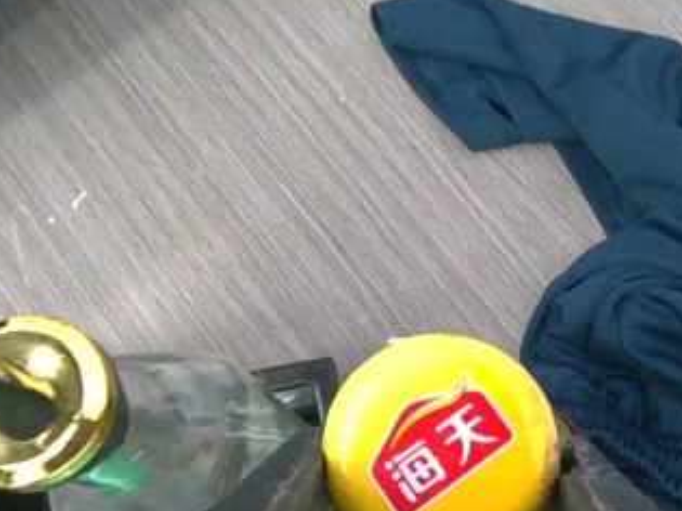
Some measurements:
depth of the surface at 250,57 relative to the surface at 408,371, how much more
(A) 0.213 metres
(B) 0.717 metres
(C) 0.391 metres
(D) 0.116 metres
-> C
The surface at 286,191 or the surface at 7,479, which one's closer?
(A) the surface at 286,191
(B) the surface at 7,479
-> B
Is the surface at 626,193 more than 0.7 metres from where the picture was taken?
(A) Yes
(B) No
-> B
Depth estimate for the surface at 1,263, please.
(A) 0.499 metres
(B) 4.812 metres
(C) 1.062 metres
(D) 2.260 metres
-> A
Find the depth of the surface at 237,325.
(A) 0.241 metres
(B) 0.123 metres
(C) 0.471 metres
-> C
